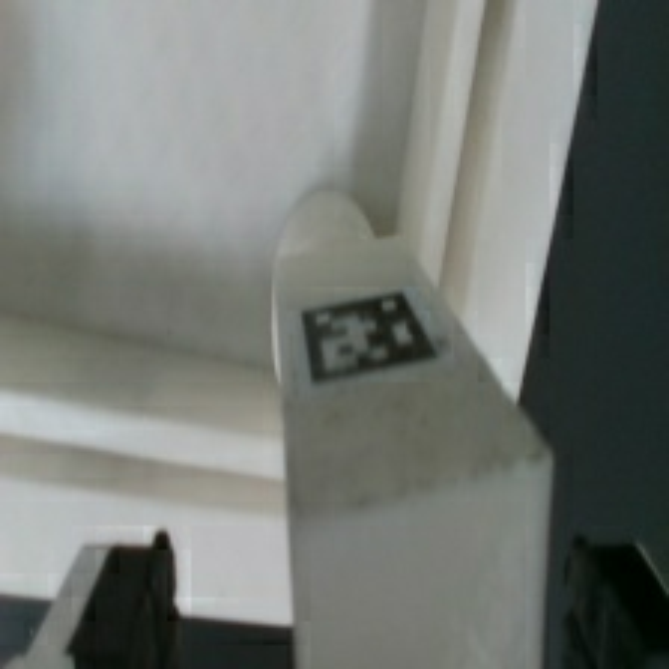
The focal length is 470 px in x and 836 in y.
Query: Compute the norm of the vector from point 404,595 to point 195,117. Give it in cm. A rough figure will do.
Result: 10 centimetres.
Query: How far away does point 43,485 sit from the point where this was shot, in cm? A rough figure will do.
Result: 13 centimetres.
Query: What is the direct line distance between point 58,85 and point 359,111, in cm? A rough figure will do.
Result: 8 centimetres.
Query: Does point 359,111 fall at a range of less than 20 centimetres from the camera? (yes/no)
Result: Yes.
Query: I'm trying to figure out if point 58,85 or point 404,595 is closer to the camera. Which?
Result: Point 404,595.
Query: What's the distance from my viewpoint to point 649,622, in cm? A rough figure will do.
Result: 7 centimetres.
